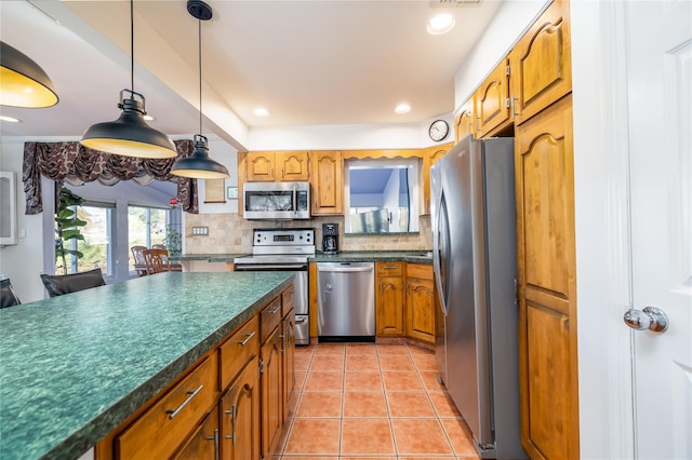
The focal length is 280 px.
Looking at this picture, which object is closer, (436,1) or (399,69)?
(436,1)

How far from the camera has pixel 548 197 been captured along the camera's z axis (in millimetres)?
1191

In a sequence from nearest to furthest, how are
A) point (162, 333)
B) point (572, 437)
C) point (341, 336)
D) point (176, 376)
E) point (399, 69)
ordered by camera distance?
1. point (176, 376)
2. point (162, 333)
3. point (572, 437)
4. point (399, 69)
5. point (341, 336)

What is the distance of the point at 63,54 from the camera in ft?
6.34

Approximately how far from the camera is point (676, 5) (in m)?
0.74

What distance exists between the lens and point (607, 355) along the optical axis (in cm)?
93

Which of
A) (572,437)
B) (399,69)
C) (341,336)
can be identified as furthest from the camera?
(341,336)

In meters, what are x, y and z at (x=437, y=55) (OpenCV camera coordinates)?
(0.67, -1.27, 2.04)

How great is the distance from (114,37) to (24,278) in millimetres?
3935

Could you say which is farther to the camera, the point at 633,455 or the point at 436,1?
the point at 436,1

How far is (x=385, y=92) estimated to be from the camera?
259cm

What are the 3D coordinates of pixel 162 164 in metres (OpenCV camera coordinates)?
(-2.25, -0.80, 3.42)

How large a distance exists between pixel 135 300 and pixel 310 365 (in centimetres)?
167

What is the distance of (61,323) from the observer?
36.1 inches

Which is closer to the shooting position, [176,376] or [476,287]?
[176,376]

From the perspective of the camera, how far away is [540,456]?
4.11 feet

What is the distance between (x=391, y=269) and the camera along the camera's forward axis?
9.57 feet

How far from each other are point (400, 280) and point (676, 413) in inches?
86.0

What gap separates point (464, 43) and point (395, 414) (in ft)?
8.22

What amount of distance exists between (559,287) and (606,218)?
352 millimetres

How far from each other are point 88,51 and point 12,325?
6.40 ft

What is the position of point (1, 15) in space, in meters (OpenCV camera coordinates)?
(-1.94, -1.21, 1.57)

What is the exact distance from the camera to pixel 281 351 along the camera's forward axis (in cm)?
157
